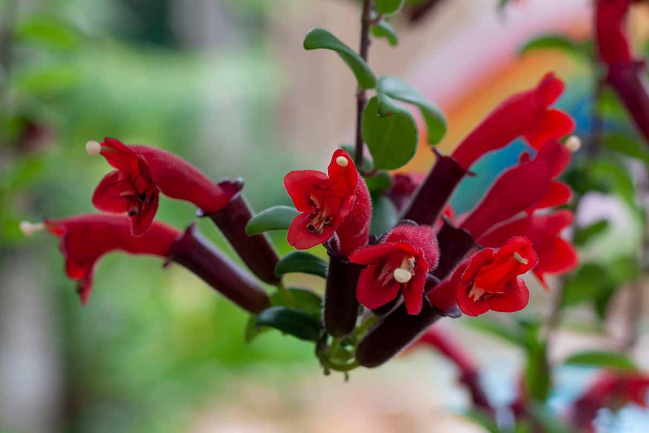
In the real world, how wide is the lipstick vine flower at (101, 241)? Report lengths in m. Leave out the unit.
0.018

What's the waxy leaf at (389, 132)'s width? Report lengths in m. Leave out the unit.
0.010

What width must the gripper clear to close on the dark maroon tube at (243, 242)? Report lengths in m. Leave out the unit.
0.007

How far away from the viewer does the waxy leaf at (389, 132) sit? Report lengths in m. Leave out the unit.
0.169

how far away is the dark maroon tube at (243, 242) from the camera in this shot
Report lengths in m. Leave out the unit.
0.179

